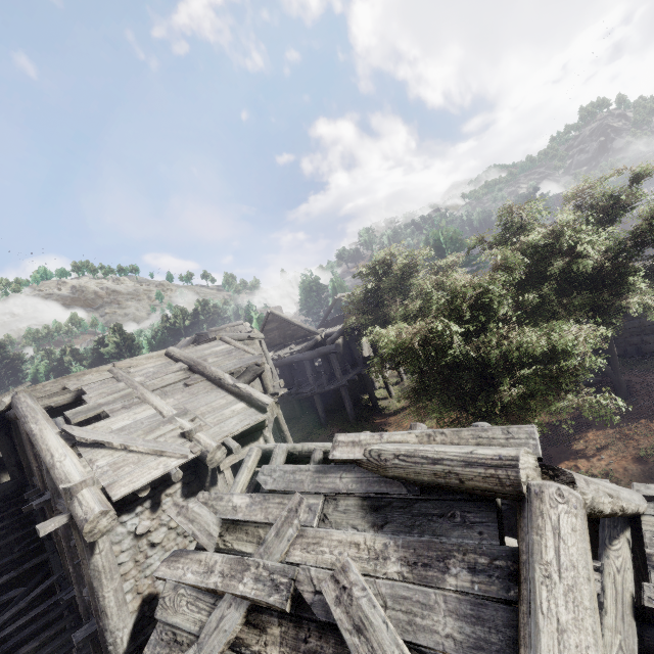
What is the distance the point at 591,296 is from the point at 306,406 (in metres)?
19.7

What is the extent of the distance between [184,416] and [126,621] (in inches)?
170

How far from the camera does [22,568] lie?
10.4m

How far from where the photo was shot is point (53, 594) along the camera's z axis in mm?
16047

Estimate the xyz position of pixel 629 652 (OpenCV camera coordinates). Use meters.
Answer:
(3.64, 3.91, 3.93)

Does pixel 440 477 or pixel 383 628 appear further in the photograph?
pixel 440 477

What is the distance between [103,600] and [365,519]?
6.44 meters

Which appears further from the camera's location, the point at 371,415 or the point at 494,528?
the point at 371,415

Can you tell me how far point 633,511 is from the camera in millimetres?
4703

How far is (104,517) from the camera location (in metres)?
6.28

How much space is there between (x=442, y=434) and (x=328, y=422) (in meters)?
19.2

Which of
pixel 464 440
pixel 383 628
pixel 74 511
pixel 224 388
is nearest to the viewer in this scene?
pixel 383 628

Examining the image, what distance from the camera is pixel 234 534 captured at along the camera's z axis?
4418mm

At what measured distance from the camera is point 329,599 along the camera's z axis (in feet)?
9.98

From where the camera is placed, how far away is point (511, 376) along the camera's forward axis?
997 centimetres

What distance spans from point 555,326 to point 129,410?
11748 millimetres

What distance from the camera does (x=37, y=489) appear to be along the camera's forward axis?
33.4 feet

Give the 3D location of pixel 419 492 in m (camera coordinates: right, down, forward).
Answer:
(1.00, 1.78, 3.53)

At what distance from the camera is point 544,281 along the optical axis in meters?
11.4

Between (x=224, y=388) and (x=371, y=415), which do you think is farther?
(x=371, y=415)

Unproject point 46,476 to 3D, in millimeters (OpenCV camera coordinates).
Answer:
(-7090, 3784, 8266)

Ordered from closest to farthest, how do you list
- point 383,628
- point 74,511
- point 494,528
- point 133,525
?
point 383,628, point 494,528, point 74,511, point 133,525

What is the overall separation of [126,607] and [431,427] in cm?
1459
